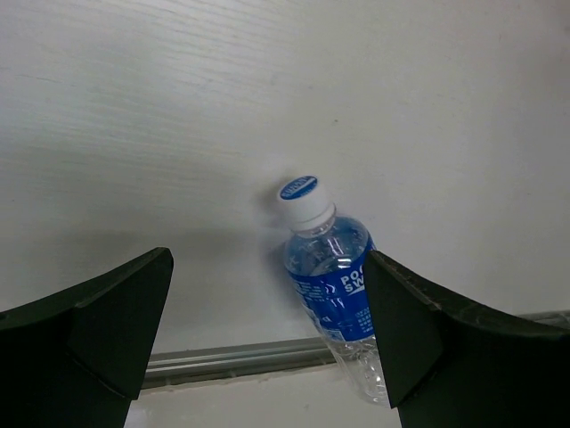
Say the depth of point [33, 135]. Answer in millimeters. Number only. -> 174
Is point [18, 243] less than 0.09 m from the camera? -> No.
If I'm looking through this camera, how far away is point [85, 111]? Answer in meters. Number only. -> 0.178
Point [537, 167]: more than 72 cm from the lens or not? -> No.
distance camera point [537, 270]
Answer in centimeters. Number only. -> 41.0
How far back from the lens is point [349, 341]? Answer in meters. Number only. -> 0.235
